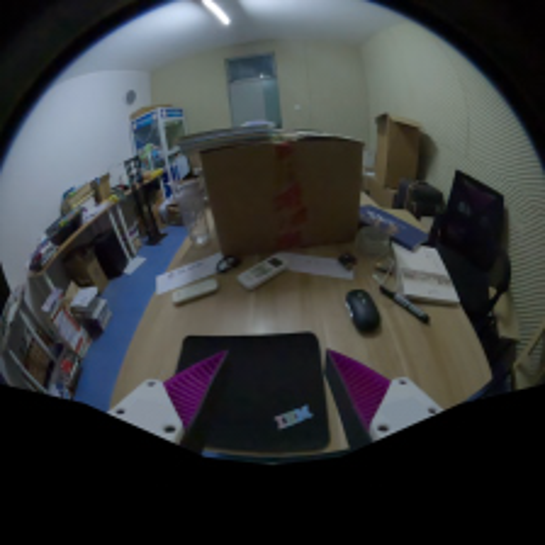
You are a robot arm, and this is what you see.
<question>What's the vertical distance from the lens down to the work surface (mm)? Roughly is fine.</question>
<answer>Approximately 334 millimeters</answer>
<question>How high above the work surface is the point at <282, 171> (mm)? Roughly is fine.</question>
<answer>Approximately 229 millimeters</answer>
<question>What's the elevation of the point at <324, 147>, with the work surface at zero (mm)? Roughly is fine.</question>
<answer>Approximately 284 millimeters</answer>
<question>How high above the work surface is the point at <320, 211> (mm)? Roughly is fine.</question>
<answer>Approximately 111 millimeters</answer>
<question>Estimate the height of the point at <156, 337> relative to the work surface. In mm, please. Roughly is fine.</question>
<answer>Approximately 0 millimeters</answer>
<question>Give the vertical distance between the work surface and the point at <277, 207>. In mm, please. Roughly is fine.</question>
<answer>Approximately 136 millimeters</answer>
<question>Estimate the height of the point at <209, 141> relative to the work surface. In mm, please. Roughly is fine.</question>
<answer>Approximately 327 millimeters</answer>
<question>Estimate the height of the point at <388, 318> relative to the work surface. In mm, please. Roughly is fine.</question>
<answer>Approximately 0 millimeters</answer>
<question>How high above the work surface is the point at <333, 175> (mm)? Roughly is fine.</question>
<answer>Approximately 211 millimeters</answer>
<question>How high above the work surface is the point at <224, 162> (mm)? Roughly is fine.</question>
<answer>Approximately 268 millimeters</answer>
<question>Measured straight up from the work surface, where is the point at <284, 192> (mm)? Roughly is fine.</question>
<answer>Approximately 174 millimeters</answer>
